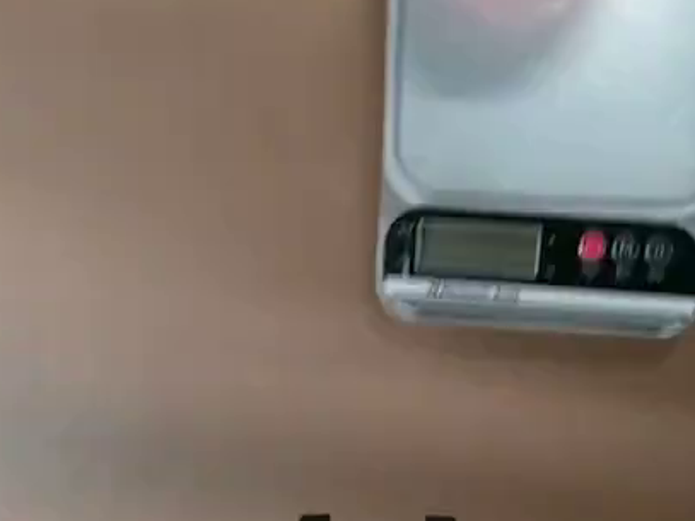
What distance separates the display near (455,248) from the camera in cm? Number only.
30

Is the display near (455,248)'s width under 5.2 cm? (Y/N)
Y

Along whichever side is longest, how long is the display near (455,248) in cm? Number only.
5

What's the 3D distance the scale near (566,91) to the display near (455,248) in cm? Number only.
8

